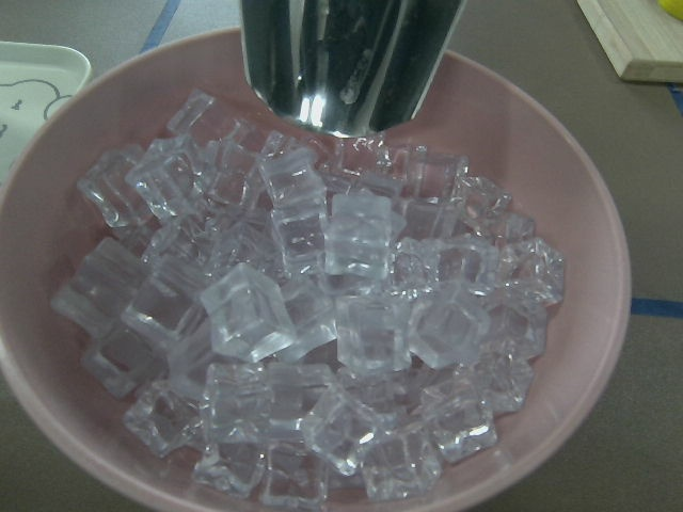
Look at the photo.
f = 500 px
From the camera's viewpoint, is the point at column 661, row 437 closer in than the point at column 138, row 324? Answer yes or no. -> no
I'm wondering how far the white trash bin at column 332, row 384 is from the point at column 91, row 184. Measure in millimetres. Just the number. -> not found
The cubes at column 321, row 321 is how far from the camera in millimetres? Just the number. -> 175
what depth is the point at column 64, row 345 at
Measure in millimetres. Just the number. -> 156
